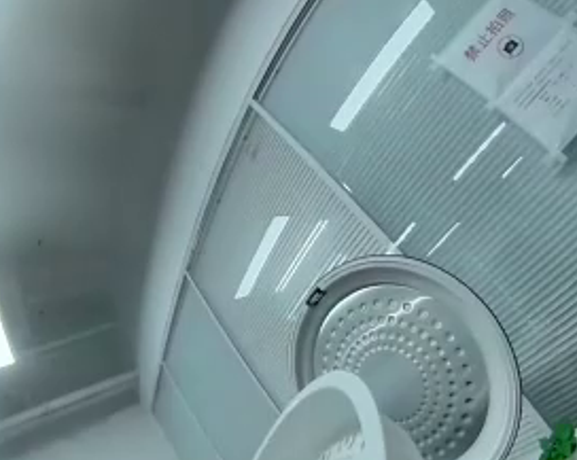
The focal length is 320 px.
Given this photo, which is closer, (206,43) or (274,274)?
(274,274)

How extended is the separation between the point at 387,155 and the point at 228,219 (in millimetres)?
929

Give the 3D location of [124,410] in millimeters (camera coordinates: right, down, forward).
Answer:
(-1893, 1810, 3090)

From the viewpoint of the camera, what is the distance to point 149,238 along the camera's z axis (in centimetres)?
243.0

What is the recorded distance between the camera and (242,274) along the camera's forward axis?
1640mm

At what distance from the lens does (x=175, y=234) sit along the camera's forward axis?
212.7 cm

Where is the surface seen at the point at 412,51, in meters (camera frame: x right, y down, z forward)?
(0.360, -0.590, 0.966)

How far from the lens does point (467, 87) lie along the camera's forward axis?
0.840 meters

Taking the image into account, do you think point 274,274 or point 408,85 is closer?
point 408,85

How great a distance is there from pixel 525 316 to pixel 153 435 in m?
3.625

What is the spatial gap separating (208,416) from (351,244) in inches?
71.88

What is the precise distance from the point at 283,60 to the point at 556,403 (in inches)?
64.46

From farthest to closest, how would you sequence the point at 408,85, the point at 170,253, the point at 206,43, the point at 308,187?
1. the point at 170,253
2. the point at 206,43
3. the point at 308,187
4. the point at 408,85

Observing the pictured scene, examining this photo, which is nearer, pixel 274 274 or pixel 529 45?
pixel 529 45

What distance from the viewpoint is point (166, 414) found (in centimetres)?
280.2

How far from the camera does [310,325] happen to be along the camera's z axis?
1.181 feet

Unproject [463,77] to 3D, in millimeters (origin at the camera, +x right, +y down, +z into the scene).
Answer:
(474, -473, 844)

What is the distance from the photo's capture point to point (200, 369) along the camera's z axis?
2115 mm

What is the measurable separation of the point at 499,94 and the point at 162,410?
350.8cm

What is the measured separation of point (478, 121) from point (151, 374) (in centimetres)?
315.4

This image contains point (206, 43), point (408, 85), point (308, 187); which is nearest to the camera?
point (408, 85)

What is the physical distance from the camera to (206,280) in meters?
1.910

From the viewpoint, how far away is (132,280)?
2777 millimetres
